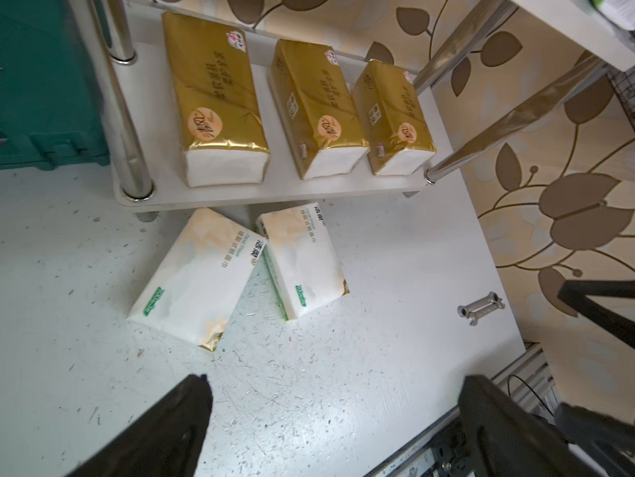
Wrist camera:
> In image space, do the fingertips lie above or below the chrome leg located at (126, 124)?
below
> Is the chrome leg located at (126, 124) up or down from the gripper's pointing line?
up
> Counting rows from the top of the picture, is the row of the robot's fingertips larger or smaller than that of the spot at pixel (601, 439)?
smaller
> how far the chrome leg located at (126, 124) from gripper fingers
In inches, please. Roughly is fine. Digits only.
8
